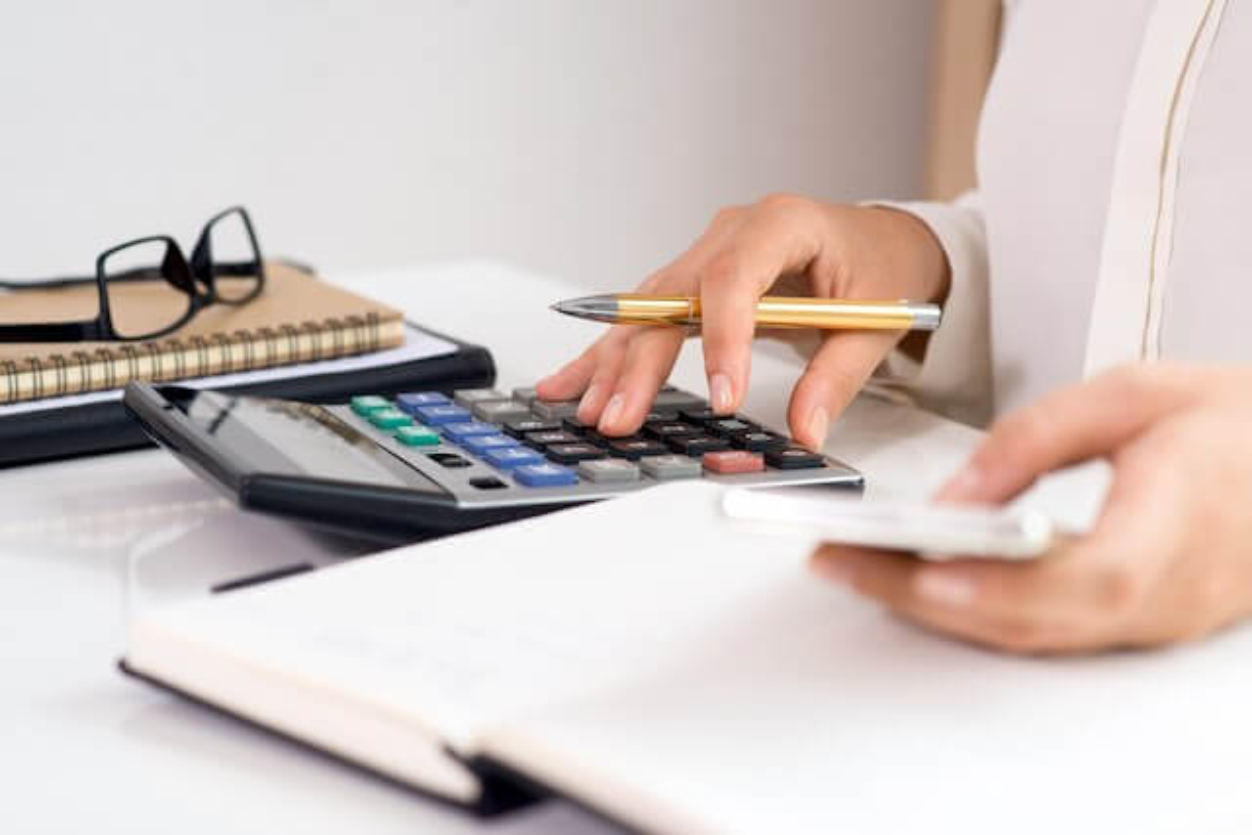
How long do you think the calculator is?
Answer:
20.8 centimetres
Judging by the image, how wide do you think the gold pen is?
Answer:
0.9 centimetres
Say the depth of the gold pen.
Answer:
79.0 centimetres
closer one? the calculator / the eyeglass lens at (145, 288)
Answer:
the calculator
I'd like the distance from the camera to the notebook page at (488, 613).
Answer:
59.1 centimetres
